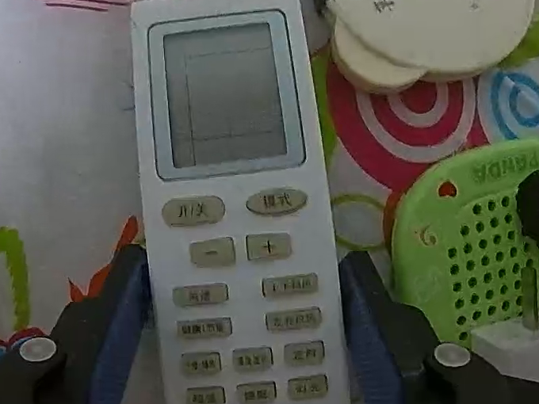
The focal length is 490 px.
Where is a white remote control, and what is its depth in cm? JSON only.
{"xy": [236, 203], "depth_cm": 10.9}
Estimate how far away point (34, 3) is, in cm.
14.1
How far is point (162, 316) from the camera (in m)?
0.103
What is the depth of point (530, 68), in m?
0.132
